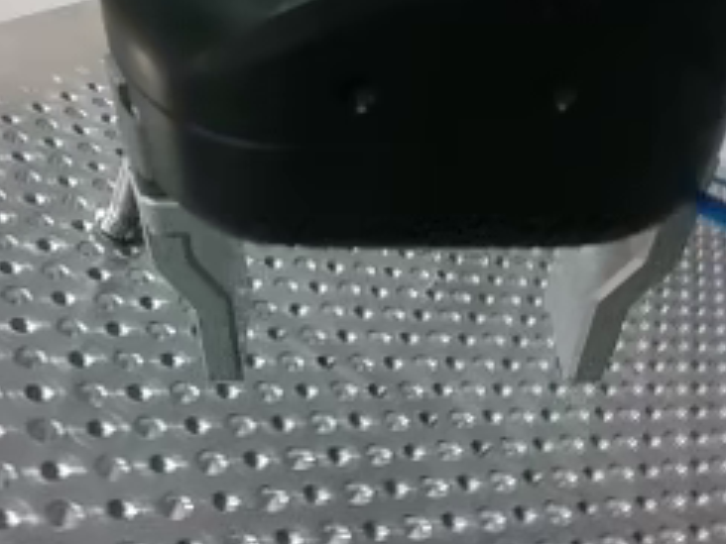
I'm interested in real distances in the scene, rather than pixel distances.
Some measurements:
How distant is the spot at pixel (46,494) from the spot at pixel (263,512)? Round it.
6cm.
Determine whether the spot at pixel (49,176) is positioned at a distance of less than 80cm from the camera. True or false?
True.
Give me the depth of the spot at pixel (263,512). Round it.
24cm.
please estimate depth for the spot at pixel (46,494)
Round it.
22cm.
